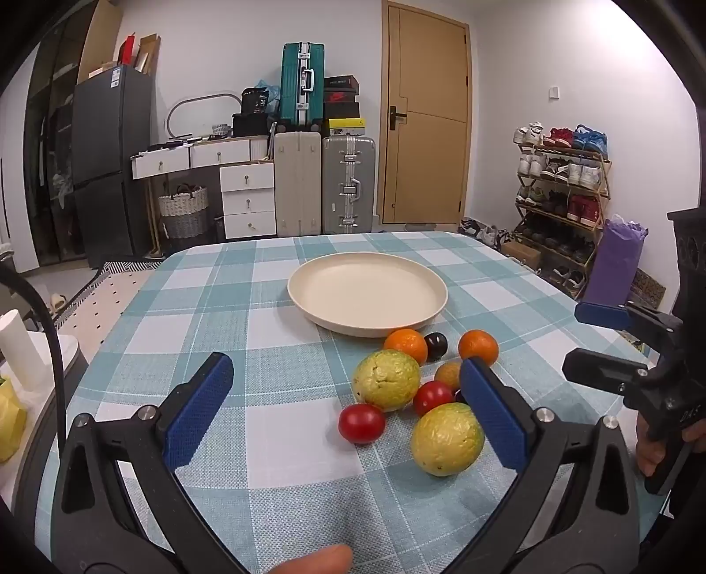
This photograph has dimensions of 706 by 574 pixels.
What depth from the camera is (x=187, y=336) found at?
0.31 meters

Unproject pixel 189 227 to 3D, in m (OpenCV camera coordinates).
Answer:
(-1.191, -0.373, 1.792)

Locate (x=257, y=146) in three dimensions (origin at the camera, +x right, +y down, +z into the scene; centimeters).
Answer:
(-63.5, -93.4, 171.5)

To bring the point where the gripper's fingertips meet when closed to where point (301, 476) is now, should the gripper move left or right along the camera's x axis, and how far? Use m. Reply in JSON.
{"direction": "left", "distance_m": 0.034}

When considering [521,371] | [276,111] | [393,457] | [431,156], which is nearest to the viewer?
[393,457]

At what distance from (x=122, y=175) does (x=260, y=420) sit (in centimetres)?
205.8

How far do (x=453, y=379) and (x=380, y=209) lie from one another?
2.48 metres

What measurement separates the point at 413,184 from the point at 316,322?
2517mm

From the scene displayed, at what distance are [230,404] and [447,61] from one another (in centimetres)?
314.5

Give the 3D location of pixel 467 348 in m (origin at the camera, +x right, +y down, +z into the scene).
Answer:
(0.130, 0.076, 0.262)

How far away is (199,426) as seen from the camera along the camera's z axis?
69 millimetres

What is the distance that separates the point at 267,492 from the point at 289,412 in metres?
0.08

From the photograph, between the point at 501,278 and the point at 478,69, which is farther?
the point at 478,69

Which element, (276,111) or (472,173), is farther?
(472,173)

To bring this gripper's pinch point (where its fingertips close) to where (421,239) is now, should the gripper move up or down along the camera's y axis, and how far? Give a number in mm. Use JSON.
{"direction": "up", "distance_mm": 131}

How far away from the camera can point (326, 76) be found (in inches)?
74.63

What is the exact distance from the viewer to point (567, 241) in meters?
1.50

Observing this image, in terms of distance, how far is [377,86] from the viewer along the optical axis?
2.03 metres

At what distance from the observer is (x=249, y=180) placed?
1.77 meters

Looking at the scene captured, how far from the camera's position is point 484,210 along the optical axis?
2526 mm

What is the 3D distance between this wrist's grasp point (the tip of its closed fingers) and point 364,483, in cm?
12.7

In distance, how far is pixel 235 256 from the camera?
1.800 feet

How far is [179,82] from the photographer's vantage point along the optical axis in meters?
1.51

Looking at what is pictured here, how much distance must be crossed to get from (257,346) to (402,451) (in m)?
0.20

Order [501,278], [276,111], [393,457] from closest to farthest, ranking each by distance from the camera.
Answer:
[393,457], [501,278], [276,111]

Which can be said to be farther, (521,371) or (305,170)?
(305,170)

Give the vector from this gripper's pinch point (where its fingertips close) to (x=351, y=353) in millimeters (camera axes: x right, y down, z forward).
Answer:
(6, 54, 173)
